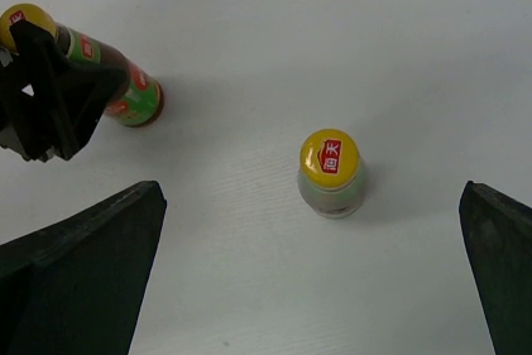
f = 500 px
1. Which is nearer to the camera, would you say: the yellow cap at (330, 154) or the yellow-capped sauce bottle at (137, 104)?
The yellow cap.
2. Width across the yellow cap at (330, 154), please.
3.2 cm.
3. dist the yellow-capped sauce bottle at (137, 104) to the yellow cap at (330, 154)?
23.3 cm.
